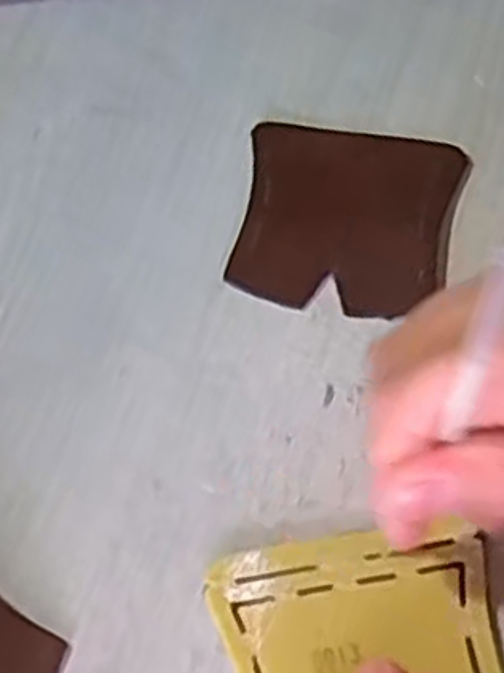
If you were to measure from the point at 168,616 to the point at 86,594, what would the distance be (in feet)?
0.078

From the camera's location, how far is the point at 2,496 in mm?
298

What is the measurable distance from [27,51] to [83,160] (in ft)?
0.231

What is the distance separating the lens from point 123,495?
0.298 m

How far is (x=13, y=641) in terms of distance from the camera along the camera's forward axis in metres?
0.274

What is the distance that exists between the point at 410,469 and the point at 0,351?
0.494ft

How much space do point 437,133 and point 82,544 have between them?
0.633ft

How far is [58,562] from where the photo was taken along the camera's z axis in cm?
28.7

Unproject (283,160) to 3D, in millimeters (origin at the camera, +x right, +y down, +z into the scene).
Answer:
(11, -64, 362)

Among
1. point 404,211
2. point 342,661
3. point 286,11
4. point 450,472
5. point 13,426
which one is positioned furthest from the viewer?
point 286,11

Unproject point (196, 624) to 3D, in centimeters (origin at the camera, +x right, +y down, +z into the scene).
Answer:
(-1.5, 7.7, 27.6)

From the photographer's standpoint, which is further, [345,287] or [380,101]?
[380,101]

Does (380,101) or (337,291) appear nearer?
(337,291)

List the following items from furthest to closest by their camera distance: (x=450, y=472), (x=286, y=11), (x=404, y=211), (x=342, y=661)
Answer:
(x=286, y=11) > (x=404, y=211) > (x=342, y=661) > (x=450, y=472)

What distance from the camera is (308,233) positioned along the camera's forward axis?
0.344 m

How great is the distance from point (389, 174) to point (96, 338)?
0.120 m

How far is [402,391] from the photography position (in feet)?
0.766

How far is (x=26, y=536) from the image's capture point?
0.291 metres

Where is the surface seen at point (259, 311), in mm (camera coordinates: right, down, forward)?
(2, -8, 331)

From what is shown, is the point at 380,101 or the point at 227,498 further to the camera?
the point at 380,101

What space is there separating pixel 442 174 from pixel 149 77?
0.408 ft

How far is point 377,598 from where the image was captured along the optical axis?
0.276 m

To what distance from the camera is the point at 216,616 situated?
10.81 inches
